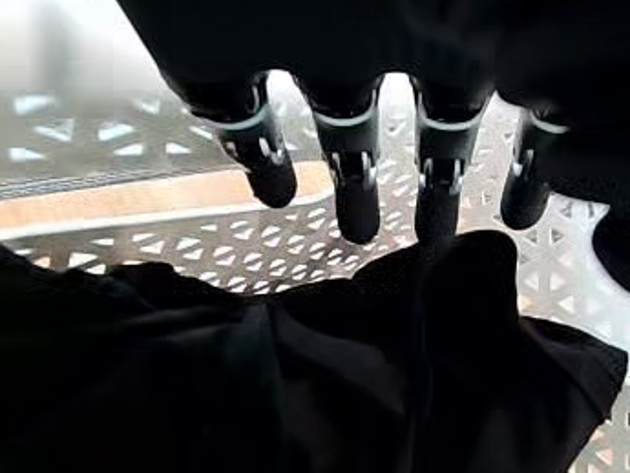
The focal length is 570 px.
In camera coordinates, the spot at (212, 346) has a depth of 8.1 inches.
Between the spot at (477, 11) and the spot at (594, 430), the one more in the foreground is the spot at (477, 11).
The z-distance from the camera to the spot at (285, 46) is 3.3 inches.
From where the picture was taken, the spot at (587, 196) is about 2.8 inches away.
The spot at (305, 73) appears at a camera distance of 3.6 inches.
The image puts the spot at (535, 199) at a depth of 6.4 inches.
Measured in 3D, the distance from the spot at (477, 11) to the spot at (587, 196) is 1.0 inches.
